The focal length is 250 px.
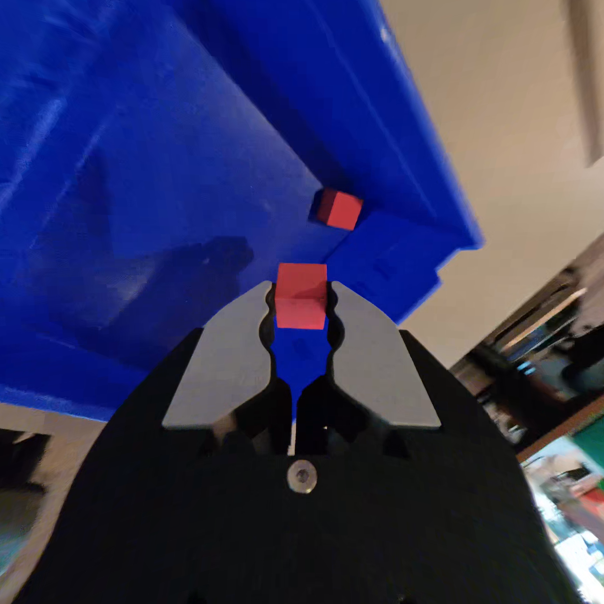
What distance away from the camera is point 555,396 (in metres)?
1.519

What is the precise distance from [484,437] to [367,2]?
0.455 ft

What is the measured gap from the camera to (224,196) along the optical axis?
0.631ft

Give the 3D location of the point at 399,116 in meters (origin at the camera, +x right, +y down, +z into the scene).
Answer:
(0.045, -0.086, 0.117)

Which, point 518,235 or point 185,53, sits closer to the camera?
point 185,53

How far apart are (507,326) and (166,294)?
4.727 feet

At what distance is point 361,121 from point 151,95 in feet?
0.417

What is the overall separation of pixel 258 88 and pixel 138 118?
0.255ft

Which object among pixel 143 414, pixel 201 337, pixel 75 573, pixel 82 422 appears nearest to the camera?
pixel 75 573

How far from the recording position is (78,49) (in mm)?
101

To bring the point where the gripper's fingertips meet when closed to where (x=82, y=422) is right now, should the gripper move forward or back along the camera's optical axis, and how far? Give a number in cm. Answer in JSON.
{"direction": "forward", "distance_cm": 11.6}

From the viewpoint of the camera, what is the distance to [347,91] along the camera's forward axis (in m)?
0.127

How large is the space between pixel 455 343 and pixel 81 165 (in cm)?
46.5

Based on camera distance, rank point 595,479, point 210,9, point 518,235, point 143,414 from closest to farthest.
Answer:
point 143,414 → point 210,9 → point 518,235 → point 595,479

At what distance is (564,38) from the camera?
0.688 feet

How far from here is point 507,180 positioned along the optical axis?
0.264 metres

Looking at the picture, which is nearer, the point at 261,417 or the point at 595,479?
the point at 261,417

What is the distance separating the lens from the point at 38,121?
10.8cm

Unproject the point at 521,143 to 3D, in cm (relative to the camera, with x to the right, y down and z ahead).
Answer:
(21.5, -15.5, 24.8)

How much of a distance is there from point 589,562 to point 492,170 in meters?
5.968

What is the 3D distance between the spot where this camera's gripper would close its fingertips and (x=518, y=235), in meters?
0.322

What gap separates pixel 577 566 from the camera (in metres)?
3.418

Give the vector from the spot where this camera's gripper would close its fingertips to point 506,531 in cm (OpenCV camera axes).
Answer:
(3.7, 5.0, -9.9)

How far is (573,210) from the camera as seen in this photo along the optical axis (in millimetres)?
316

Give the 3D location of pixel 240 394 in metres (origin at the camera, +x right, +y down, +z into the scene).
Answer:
(-0.017, 0.026, 0.070)

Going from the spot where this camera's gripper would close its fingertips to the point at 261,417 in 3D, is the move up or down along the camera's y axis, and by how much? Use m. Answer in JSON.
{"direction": "down", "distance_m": 0.041}

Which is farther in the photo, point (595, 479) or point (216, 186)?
point (595, 479)
